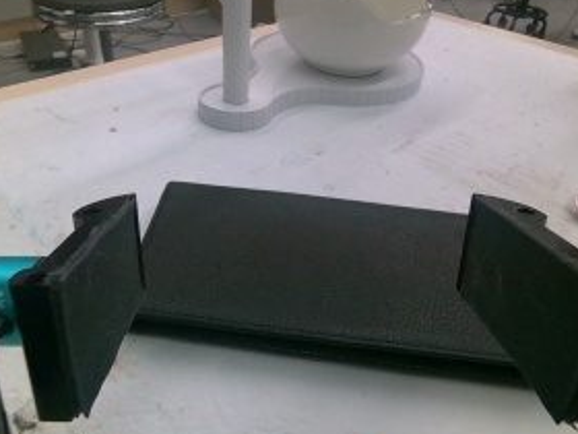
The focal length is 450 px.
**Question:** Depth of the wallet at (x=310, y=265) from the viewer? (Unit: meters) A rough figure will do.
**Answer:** The camera is 0.21 meters from the wallet at (x=310, y=265).

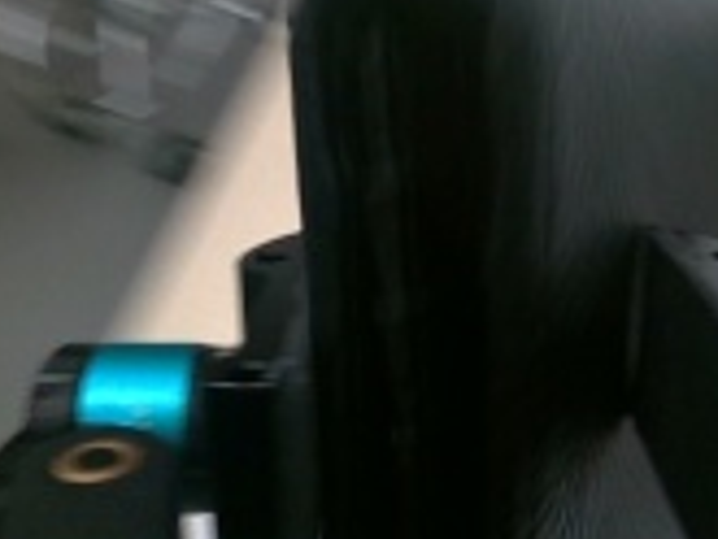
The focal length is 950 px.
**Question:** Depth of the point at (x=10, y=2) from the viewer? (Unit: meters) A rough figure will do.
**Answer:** The camera is 1.50 meters from the point at (x=10, y=2).

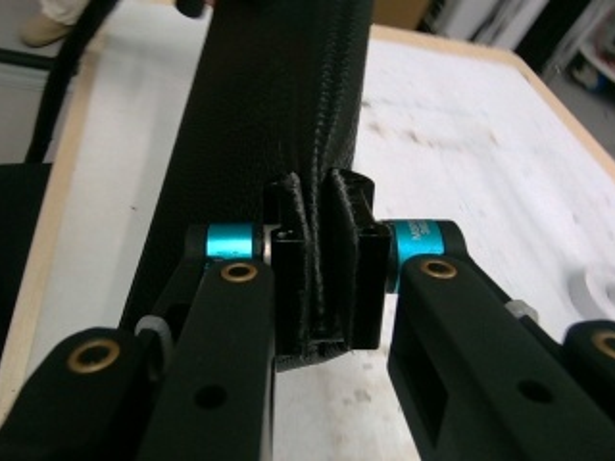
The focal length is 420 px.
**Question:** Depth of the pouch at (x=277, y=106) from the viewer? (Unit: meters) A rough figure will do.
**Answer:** The camera is 0.16 meters from the pouch at (x=277, y=106).

